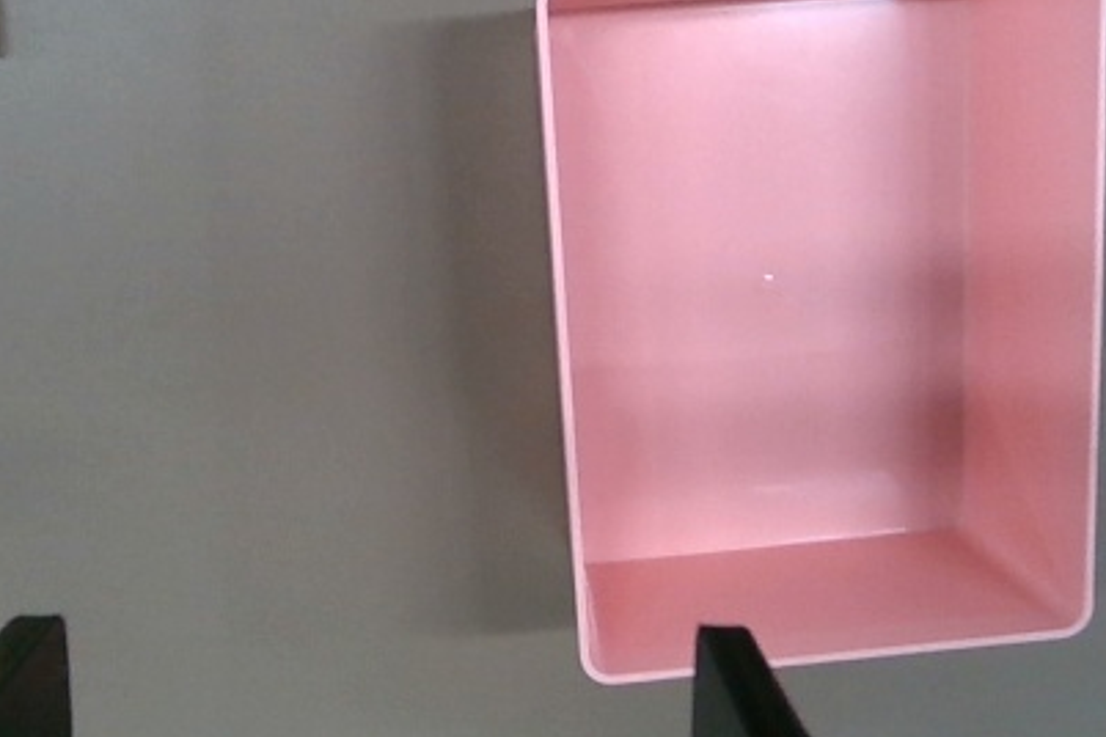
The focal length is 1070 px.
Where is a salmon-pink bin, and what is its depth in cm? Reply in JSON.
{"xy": [823, 158], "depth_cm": 54.9}
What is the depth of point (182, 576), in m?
0.577
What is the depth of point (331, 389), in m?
0.562
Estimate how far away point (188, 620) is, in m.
0.582
